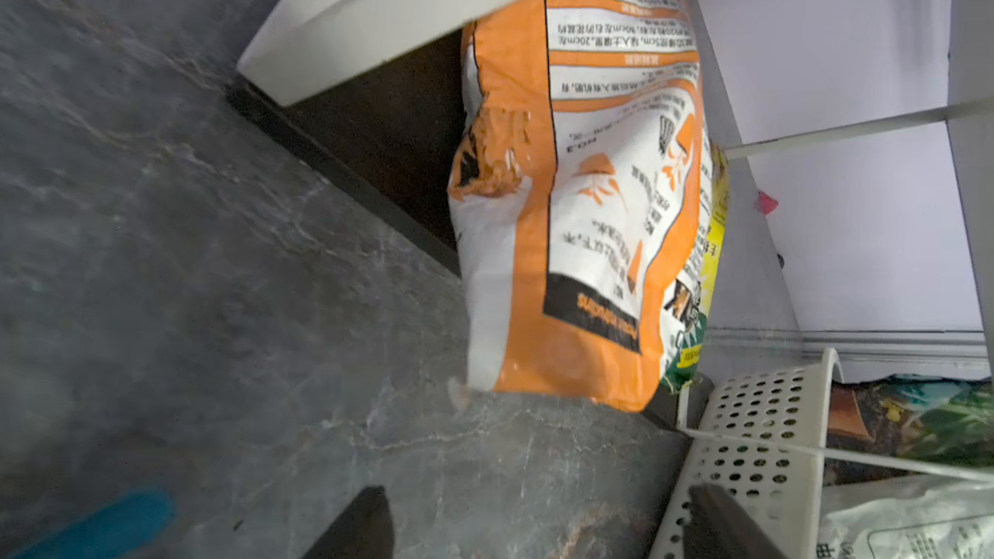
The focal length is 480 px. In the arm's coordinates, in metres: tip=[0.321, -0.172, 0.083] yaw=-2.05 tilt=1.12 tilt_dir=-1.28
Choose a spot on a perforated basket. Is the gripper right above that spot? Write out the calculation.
Perforated basket: at (769, 409)
Where the gripper would land: (334, 466)
Gap right in the image ≈ 0.281 m
Gap up in the image ≈ -0.009 m (measured parallel to the ground, though from here the point appears above the landing spot)
Image right, in the arm's axes = (cos(yaw), sin(yaw)) = (cos(-2.05), sin(-2.05)) = (-0.461, -0.887)
Image up, in the arm's axes = (-sin(yaw), cos(yaw)) = (0.887, -0.461)
Move = gap right · image right + gap up · image up = 0.281 · (-0.461, -0.887) + (-0.009) · (0.887, -0.461) = (-0.138, -0.245) m
Target = tip + move = (0.321, -0.172) + (-0.138, -0.245) = (0.183, -0.417) m
Distance to move = √((-0.138)² + (-0.245)²) = 0.281 m
Lined up (within 0.02 m)? 0.281 ≥ 0.02, so no
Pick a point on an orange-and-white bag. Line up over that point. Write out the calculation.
Orange-and-white bag: at (584, 164)
Where the gripper would land: (334, 466)
Gap right in the image ≈ 0.015 m
Gap up in the image ≈ 0.071 m
Image right, in the arm's axes = (cos(yaw), sin(yaw)) = (cos(-2.05), sin(-2.05)) = (-0.461, -0.887)
Image up, in the arm's axes = (-sin(yaw), cos(yaw)) = (0.887, -0.461)
Move = gap right · image right + gap up · image up = 0.015 · (-0.461, -0.887) + 0.071 · (0.887, -0.461) = (0.056, -0.046) m
Target = tip + move = (0.321, -0.172) + (0.056, -0.046) = (0.377, -0.218) m
Distance to move = √(0.056² + (-0.046)²) = 0.072 m
Lined up before moving (within 0.02 m)? 0.072 ≥ 0.02, so no
